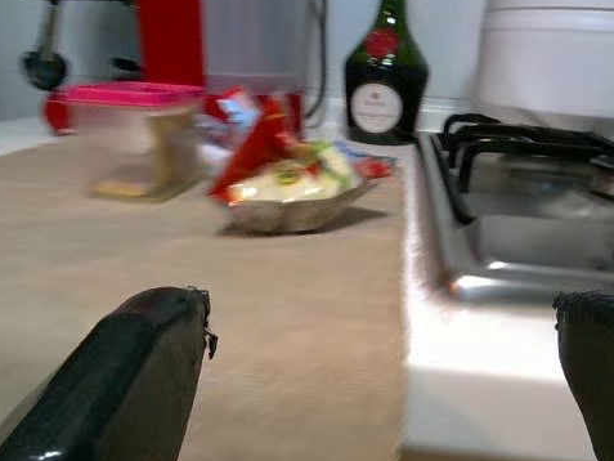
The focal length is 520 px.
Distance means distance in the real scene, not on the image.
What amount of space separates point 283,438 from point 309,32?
544mm

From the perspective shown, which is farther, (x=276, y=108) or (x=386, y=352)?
(x=276, y=108)

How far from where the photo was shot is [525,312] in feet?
0.638

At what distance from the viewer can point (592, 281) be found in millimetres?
198

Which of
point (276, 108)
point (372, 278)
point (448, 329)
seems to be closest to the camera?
point (448, 329)

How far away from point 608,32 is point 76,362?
45.6 centimetres

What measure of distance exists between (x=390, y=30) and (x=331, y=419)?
1.676ft

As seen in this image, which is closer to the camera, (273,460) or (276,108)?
(273,460)

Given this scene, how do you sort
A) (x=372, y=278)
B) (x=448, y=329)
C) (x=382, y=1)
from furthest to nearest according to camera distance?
(x=382, y=1) → (x=372, y=278) → (x=448, y=329)

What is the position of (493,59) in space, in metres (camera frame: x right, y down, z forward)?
(0.171, -0.156, 0.472)

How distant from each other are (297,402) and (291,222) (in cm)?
12.3

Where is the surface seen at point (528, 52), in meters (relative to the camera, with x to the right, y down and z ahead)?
(0.187, -0.150, 0.433)

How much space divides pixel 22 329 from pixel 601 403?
17.5 centimetres

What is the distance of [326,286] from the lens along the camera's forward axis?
216 millimetres

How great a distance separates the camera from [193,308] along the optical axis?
0.310 ft

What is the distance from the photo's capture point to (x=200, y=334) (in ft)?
0.325

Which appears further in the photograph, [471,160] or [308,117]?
[308,117]

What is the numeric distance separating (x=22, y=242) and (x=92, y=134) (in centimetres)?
8.6

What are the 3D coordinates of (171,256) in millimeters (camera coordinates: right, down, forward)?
(-61, 12, 242)

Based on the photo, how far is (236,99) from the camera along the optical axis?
0.322m

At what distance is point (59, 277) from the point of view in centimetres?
21.9

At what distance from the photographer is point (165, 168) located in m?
0.325

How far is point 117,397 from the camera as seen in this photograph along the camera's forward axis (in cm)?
6.4
